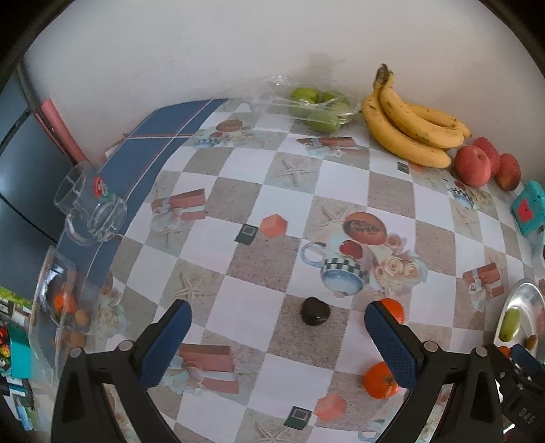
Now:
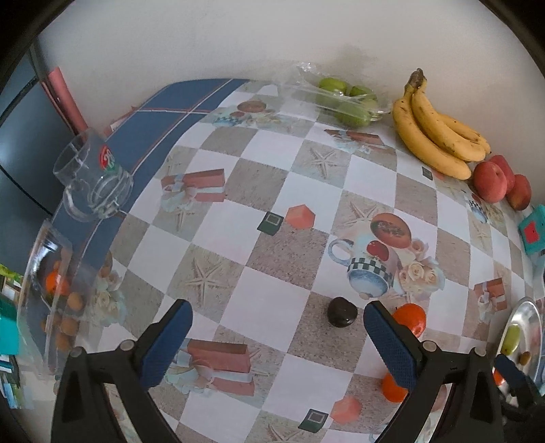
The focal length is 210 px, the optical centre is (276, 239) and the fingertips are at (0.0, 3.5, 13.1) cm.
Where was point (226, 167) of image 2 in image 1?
[206, 187]
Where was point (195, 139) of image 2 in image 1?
[178, 163]
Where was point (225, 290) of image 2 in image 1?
[209, 298]
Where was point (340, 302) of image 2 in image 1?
[312, 302]
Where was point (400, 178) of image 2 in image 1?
[373, 176]
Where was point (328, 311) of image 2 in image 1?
[302, 311]
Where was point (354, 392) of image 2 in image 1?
[337, 389]
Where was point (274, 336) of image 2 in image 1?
[254, 337]
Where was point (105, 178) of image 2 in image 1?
[102, 205]
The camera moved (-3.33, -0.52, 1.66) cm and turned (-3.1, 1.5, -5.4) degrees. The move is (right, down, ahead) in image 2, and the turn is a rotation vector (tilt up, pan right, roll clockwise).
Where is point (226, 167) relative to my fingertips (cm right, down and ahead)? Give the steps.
In image 1: (206, 187)
Lens distortion: too large to triangulate
Depth by eye: about 25.2 cm
Right of the camera: about -6.4 cm
Down from the camera: about -9.2 cm
Offset = (right, down, depth) - fingertips = (-6.4, -9.2, 25.2) - (0.0, 3.5, 13.1) = (-6.4, -12.7, 12.1) cm
Between the fingers? no
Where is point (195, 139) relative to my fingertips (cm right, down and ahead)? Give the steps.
In image 1: (178, 163)
Lens distortion: too large to triangulate
Depth by eye: about 27.5 cm
Right of the camera: about -12.3 cm
Down from the camera: about -15.1 cm
Offset = (right, down, depth) - fingertips = (-12.3, -15.1, 27.5) - (0.0, 3.5, 13.1) = (-12.3, -18.6, 14.4) cm
Between the fingers? no
